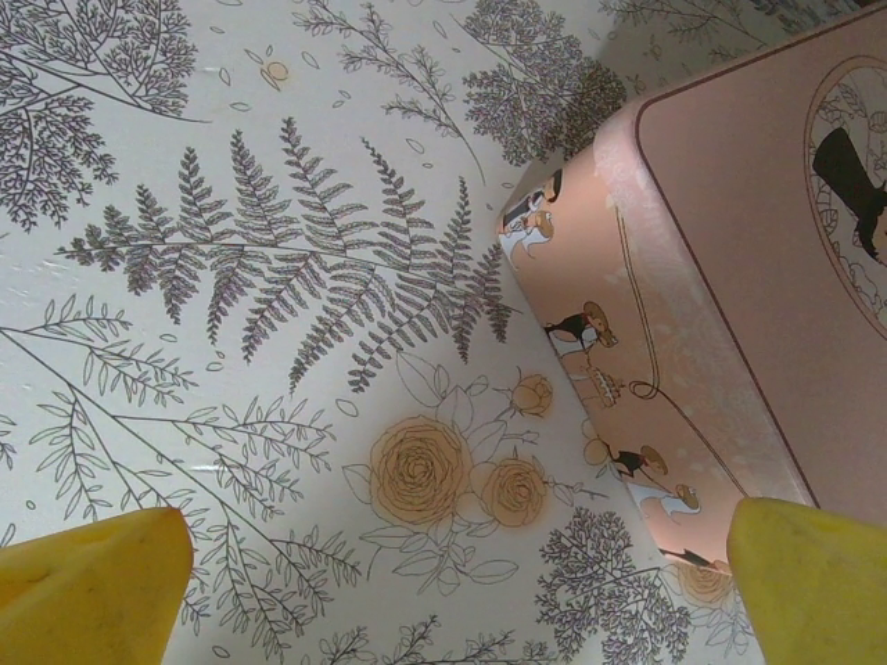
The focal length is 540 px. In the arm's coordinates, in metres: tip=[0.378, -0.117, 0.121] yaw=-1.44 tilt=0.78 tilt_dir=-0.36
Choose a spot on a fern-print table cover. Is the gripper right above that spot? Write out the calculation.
Fern-print table cover: at (269, 333)
Going straight down, the gripper lands at: (330, 494)
Error right in the picture ~ -0.023 m
Error up in the picture ~ 0.055 m
Picture right, in the arm's axes = (cos(yaw), sin(yaw)) = (cos(-1.44), sin(-1.44)) = (0.130, -0.991)
Picture up, in the arm's axes = (-sin(yaw), cos(yaw)) = (0.991, 0.130)
Move = error right * picture right + error up * picture up = -0.023 * (0.130, -0.991) + 0.055 * (0.991, 0.130) = (0.052, 0.030) m
Target = tip + move = (0.378, -0.117) + (0.052, 0.030) = (0.430, -0.087) m
Distance to move = sqrt(0.052**2 + 0.030**2) = 0.060 m
Lined up (within 0.02 m)? 0.060 >= 0.02, so no
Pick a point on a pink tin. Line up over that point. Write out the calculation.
Pink tin: at (700, 259)
Going straight down, the gripper lands at: (330, 494)
Error right in the picture ~ 0.086 m
Error up in the picture ~ 0.067 m
Picture right, in the arm's axes = (cos(yaw), sin(yaw)) = (cos(-1.44), sin(-1.44)) = (0.130, -0.991)
Picture up, in the arm's axes = (-sin(yaw), cos(yaw)) = (0.991, 0.130)
Move = error right * picture right + error up * picture up = 0.086 * (0.130, -0.991) + 0.067 * (0.991, 0.130) = (0.078, -0.077) m
Target = tip + move = (0.378, -0.117) + (0.078, -0.077) = (0.456, -0.194) m
Distance to move = sqrt(0.078**2 + (-0.077)**2) = 0.110 m
Lined up before moving (within 0.02 m)? 0.110 >= 0.02, so no
